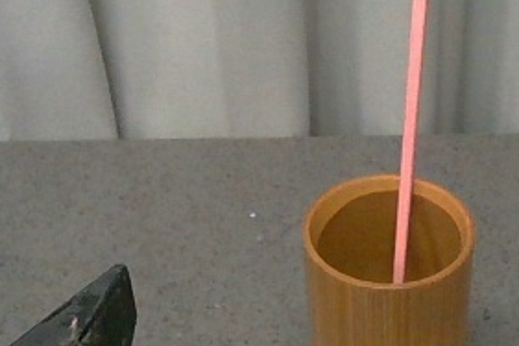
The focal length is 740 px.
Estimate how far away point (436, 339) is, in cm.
33.2
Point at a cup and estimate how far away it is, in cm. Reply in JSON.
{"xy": [386, 341], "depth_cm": 32.4}
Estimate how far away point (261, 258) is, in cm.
51.2
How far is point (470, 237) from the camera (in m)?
0.331
